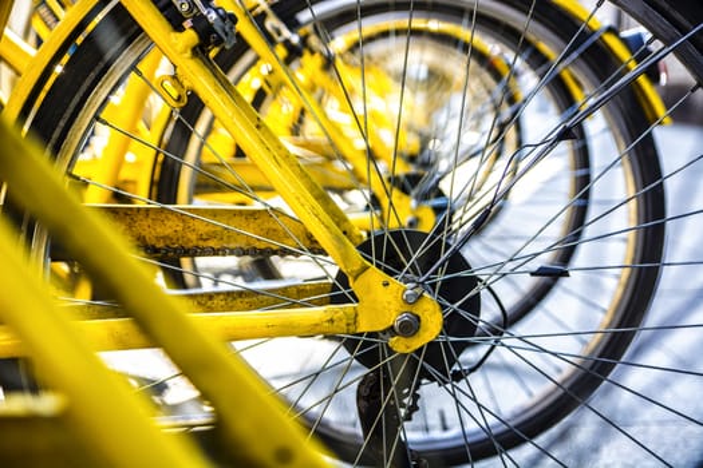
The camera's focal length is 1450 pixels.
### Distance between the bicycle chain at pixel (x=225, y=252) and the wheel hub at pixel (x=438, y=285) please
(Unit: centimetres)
19.0

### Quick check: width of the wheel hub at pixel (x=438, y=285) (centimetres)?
11.2

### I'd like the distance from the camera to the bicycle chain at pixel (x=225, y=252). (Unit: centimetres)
114.0

